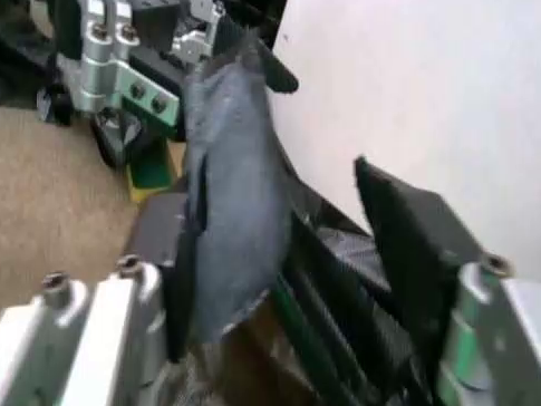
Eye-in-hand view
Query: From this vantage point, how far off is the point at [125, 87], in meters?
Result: 0.140
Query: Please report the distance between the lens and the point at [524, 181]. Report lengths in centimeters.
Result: 40.1
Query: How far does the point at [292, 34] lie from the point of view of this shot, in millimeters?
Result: 741
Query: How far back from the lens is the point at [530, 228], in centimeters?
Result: 39.9
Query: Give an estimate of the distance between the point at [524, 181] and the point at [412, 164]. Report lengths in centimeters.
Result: 13.9
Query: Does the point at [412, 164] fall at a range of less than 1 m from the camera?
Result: yes
